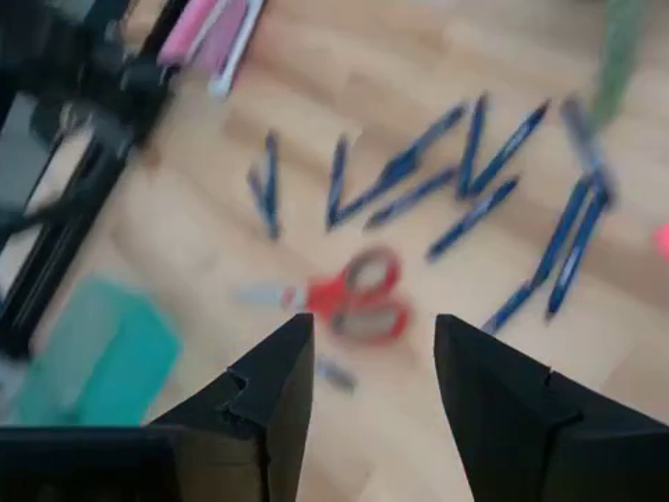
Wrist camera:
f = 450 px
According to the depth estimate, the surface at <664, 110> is 29.6cm from the camera.
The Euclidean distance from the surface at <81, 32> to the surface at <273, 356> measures 58.9cm.
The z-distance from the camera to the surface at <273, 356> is 8.0cm.
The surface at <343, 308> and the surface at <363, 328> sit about 2.4cm from each other.
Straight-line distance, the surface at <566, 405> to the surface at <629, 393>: 26.1cm.
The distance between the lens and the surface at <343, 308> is 37.8cm.
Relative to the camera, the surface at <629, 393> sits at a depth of 27.0cm.
